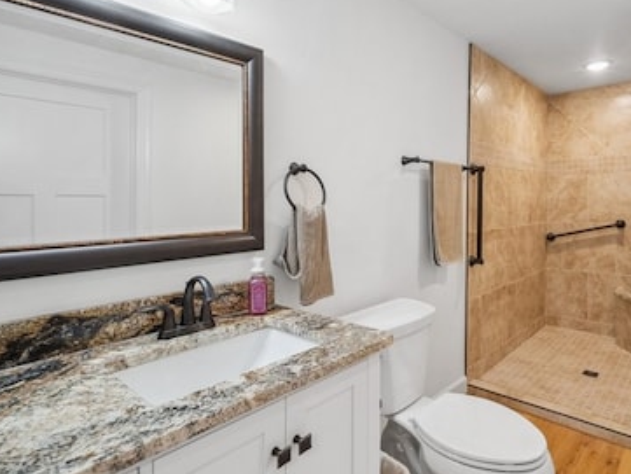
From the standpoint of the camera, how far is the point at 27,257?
1.15m

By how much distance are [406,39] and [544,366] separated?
2500 millimetres

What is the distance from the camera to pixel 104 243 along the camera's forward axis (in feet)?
4.15

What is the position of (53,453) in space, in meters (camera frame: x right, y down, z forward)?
(-0.39, 0.33, 0.76)

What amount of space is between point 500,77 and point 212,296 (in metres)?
2.59

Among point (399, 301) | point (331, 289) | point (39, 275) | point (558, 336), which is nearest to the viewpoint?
point (39, 275)

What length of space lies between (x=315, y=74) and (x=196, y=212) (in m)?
0.75

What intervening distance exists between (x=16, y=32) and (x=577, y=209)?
12.7 ft

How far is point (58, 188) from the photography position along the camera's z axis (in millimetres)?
1201

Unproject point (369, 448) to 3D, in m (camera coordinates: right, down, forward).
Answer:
(0.17, 0.59, 1.20)

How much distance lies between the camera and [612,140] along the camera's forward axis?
312 centimetres

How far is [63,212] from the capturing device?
1209mm

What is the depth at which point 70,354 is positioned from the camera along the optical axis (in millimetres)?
1204

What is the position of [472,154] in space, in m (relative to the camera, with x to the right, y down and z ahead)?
(1.04, -0.54, 2.51)

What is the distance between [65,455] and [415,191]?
1.81 metres

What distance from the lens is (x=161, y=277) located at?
1.38m

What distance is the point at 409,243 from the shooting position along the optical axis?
7.12ft

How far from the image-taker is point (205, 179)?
1446 mm

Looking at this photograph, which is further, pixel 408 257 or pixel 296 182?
pixel 408 257

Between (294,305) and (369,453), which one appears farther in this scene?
(294,305)

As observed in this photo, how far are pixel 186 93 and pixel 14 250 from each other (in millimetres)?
624

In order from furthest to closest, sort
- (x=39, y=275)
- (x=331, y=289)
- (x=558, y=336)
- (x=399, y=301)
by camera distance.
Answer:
1. (x=558, y=336)
2. (x=399, y=301)
3. (x=331, y=289)
4. (x=39, y=275)
